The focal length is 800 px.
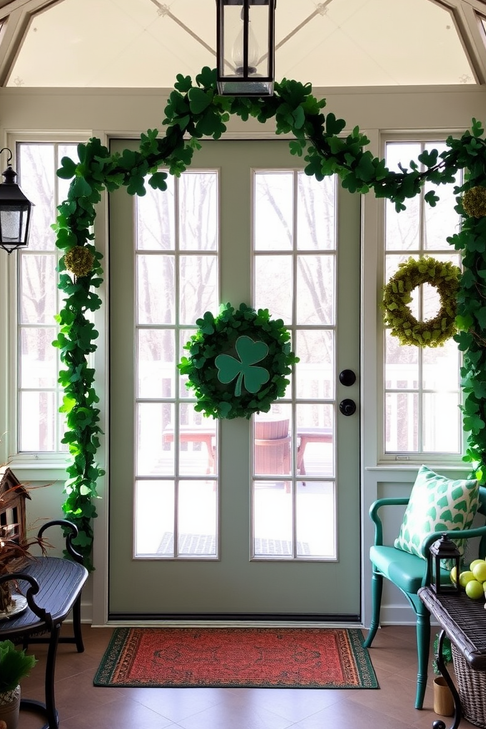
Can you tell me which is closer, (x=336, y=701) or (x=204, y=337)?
(x=336, y=701)

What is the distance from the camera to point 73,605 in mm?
3374

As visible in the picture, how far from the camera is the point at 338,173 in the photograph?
11.3ft

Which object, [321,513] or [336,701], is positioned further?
[321,513]

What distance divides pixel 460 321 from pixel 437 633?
1.48 metres

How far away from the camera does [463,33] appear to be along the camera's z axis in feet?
12.4

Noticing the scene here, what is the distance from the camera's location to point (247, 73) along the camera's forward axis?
2.19 metres

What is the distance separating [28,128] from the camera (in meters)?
3.93

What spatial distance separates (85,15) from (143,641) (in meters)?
3.03

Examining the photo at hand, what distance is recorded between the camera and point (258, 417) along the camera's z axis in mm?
4098

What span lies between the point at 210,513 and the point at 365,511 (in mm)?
787

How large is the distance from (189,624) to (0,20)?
3.07 metres

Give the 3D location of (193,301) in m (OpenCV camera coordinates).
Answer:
(-0.25, -0.33, 4.09)

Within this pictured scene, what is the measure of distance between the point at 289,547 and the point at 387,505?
0.56 meters

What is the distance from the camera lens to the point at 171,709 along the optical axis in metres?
3.24

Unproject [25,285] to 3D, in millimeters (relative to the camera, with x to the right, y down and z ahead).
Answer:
(-1106, -402, 4051)

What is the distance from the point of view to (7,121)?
3934 millimetres

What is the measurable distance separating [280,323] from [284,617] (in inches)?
58.9

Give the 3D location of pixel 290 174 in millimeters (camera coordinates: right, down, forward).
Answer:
(243, -968, 4041)

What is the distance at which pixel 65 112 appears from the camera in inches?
154
